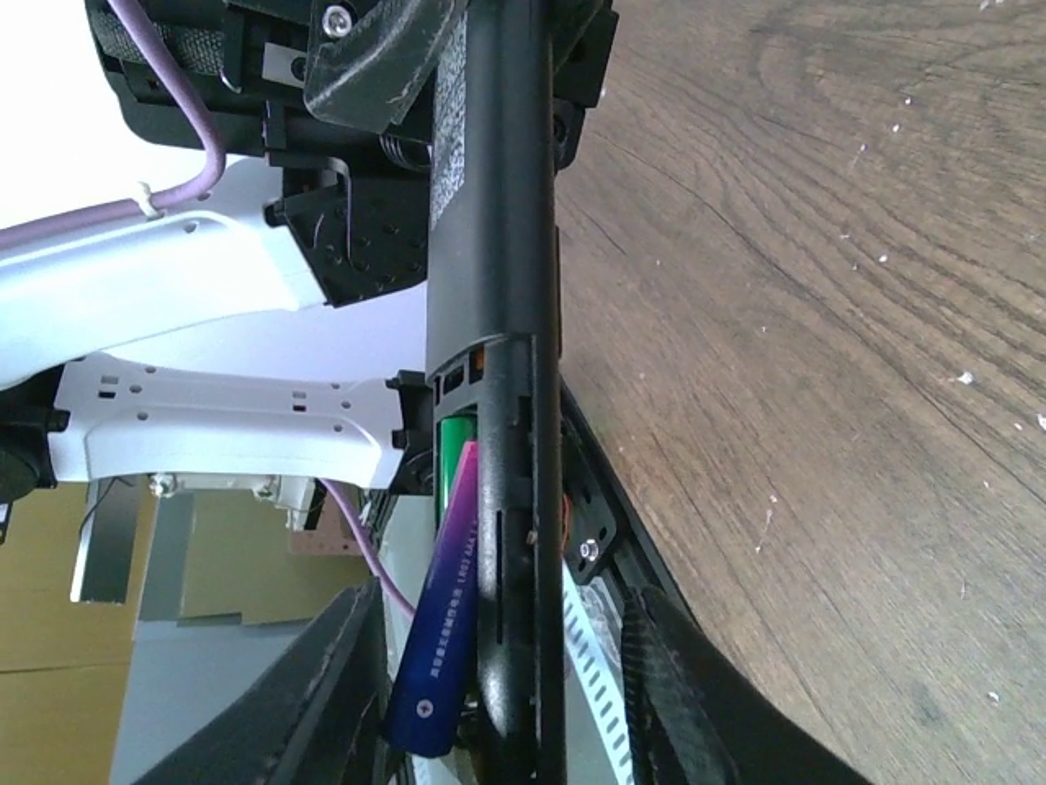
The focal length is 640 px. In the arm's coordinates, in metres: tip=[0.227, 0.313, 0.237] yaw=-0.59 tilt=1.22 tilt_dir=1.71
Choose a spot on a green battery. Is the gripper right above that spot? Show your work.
Green battery: at (455, 429)
Where the gripper would land: (530, 622)
Gap right in the picture ~ -0.003 m
Gap up in the picture ~ 0.029 m
Picture right, in the arm's axes = (cos(yaw), sin(yaw)) = (cos(-0.59), sin(-0.59)) = (0.831, -0.556)
Picture up, in the arm's axes = (-sin(yaw), cos(yaw)) = (0.556, 0.831)
Move = gap right * picture right + gap up * picture up = -0.003 * (0.831, -0.556) + 0.029 * (0.556, 0.831) = (0.014, 0.026) m
Target = tip + move = (0.227, 0.313) + (0.014, 0.026) = (0.241, 0.339) m
Length of the move = sqrt(0.014**2 + 0.026**2) = 0.030 m
Lined up (within 0.02 m)? 0.030 >= 0.02, so no
